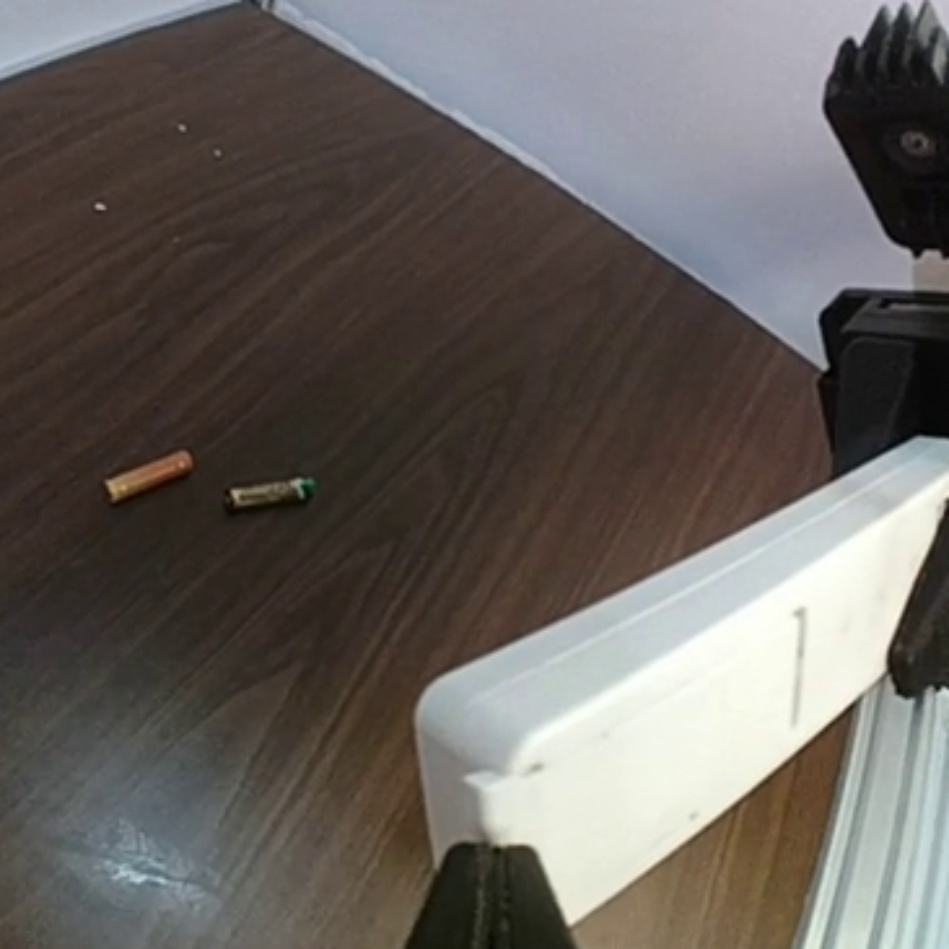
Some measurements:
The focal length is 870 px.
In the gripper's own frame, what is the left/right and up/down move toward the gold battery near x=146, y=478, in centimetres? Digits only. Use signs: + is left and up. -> (15.6, -8.9)
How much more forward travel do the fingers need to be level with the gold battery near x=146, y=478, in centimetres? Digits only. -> 26.8
